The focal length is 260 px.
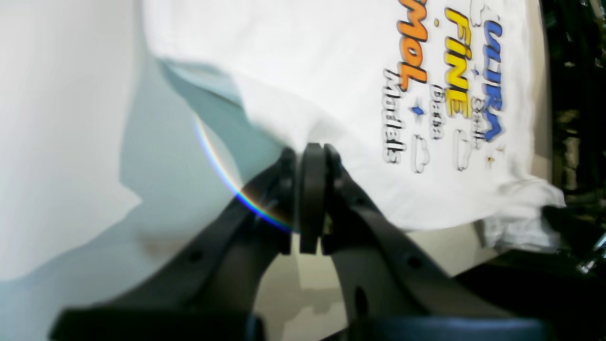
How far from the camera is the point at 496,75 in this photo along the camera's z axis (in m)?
0.437

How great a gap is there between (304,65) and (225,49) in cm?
7.0

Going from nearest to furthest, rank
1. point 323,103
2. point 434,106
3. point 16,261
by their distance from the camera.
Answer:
point 16,261, point 323,103, point 434,106

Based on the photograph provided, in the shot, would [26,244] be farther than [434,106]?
No

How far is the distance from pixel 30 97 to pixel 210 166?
102 mm

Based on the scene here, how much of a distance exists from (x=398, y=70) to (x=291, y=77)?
144 mm

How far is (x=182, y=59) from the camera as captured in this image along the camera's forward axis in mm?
173

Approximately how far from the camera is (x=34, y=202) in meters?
0.140

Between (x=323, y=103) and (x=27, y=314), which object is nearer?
(x=27, y=314)

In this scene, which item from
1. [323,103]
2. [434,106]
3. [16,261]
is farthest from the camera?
[434,106]

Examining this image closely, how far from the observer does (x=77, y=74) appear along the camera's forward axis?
0.147m

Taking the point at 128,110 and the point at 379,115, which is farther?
the point at 379,115

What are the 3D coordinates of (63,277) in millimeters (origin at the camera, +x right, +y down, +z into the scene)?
(-141, 60, 146)

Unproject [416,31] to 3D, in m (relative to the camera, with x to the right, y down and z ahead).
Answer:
(0.134, -0.175, 0.316)

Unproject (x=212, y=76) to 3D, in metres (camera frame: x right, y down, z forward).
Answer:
(-0.066, -0.067, 0.178)

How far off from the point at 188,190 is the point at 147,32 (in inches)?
4.16

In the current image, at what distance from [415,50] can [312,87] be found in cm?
17.0

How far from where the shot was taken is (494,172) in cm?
41.3

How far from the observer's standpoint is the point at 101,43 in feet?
0.501

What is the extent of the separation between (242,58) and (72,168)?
13.1 cm

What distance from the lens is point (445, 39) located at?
353 millimetres

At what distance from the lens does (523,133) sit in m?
0.497

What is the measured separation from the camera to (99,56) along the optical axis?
15.3cm
